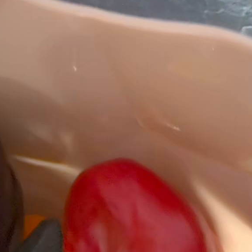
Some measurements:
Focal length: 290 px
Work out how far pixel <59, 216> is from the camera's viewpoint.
Approximately 13.7 cm
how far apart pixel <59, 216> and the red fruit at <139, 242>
Approximately 5.3 cm
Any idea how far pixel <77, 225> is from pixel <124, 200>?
Approximately 1.7 cm
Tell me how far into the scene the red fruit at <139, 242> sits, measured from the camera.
Approximately 9.5 cm
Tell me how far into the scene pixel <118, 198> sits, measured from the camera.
Approximately 10.0 cm
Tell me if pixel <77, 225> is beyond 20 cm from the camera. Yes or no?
No
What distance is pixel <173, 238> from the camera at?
Approximately 9.7 cm
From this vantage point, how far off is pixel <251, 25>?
Approximately 11.9 cm
